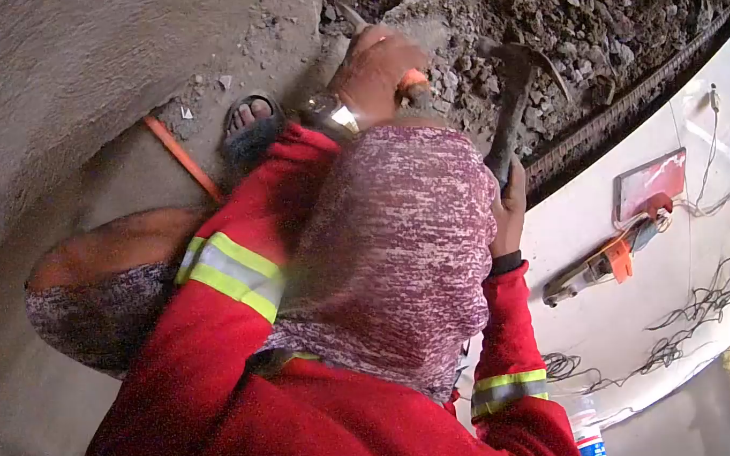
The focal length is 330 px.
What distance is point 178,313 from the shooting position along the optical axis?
250 millimetres

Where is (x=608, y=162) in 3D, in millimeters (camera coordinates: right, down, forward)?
(441, -109, 465)

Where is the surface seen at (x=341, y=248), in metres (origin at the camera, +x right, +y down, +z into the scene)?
(-0.016, 0.015, 0.229)

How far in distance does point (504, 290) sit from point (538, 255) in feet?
0.955

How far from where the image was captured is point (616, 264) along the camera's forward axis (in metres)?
0.544

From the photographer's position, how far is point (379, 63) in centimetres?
32.3

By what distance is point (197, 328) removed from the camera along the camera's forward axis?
25.3 cm

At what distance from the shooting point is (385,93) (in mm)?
338

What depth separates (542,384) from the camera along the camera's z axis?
349mm

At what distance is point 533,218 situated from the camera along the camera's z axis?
55.3 centimetres

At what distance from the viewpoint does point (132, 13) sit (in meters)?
0.170

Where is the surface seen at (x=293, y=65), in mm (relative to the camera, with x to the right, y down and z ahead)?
(-114, -259, 473)

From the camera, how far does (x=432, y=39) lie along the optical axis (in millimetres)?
428
